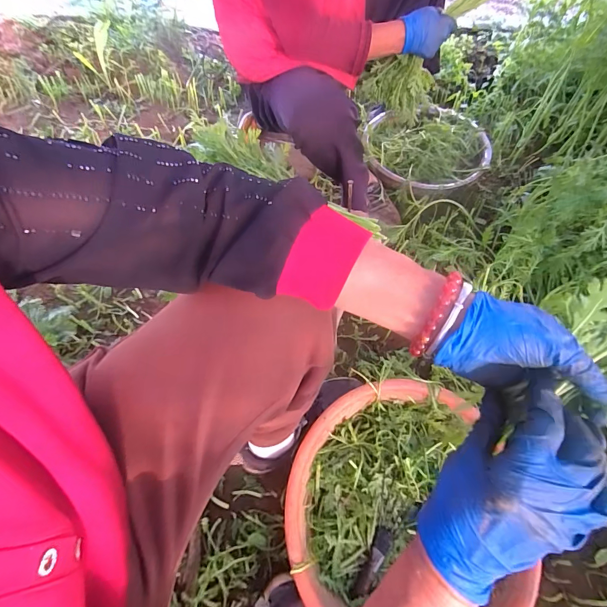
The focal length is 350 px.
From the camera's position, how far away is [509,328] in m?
0.223

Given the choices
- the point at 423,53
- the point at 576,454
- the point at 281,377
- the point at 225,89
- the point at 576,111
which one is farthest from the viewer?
the point at 225,89

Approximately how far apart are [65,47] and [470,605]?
1818mm

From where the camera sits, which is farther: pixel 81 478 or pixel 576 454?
pixel 81 478

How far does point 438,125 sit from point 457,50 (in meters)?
0.557

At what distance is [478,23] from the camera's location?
1.268 metres

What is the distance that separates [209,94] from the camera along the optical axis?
1.209 meters

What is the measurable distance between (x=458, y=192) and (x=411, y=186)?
0.177 m

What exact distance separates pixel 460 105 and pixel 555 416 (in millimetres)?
1207

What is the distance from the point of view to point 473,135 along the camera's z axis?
918mm

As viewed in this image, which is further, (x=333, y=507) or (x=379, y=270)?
(x=333, y=507)

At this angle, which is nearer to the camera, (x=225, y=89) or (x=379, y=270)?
(x=379, y=270)

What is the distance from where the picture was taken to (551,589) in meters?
0.574

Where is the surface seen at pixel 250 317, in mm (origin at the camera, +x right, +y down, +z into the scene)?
(-42, 10, 316)

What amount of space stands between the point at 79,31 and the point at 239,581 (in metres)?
1.704

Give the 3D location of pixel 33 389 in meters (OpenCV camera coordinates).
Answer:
(-0.157, 0.049, 0.233)

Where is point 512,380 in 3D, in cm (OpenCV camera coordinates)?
(16.4, 5.9, 26.0)

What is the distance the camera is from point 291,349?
32.9 centimetres

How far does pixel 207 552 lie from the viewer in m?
0.635

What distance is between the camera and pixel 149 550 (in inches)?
14.76

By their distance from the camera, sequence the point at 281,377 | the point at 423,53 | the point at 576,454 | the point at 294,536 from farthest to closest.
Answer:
the point at 423,53 → the point at 294,536 → the point at 281,377 → the point at 576,454

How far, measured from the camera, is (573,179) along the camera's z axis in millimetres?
554

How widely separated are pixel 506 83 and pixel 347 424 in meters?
1.285
